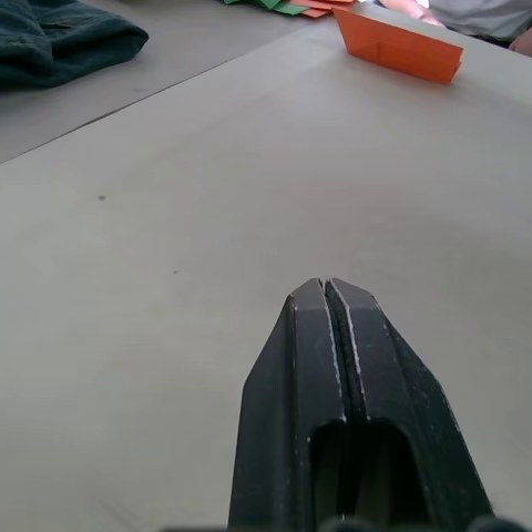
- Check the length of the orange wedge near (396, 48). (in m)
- 0.129 m
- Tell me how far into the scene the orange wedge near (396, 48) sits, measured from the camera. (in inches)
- 17.7 in
